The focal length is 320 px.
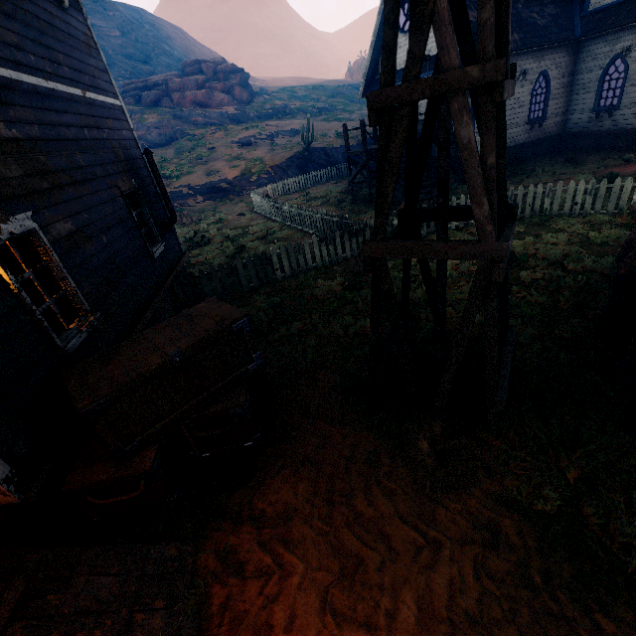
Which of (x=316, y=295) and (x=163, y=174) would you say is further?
(x=163, y=174)

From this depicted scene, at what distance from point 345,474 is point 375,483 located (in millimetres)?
341

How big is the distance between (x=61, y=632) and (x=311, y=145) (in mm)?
31228

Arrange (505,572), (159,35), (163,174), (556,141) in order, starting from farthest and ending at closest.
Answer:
(159,35), (163,174), (556,141), (505,572)

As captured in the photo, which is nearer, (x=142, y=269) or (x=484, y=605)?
(x=484, y=605)

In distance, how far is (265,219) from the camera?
54.3ft

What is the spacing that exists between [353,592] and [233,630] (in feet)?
3.40

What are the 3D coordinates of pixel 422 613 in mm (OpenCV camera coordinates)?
(881, 2484, 2672)

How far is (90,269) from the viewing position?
521 centimetres

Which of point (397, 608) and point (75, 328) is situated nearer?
point (397, 608)

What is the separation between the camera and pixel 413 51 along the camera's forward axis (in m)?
2.62

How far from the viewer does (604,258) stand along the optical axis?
6.95 m

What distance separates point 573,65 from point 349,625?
23768 millimetres

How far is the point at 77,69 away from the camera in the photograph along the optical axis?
6.28m

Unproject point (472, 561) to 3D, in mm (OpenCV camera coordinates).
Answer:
(1433, 2263, 2949)

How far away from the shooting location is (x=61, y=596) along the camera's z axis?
267cm

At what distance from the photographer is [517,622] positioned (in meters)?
2.56

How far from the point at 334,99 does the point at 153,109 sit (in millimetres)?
28599

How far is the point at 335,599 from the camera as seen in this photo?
2.71 metres

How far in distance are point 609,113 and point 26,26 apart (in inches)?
853

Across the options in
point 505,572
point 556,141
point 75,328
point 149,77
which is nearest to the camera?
point 505,572

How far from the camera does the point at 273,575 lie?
283 cm

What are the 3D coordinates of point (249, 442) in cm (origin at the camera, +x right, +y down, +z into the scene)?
(-95, 174, 443)
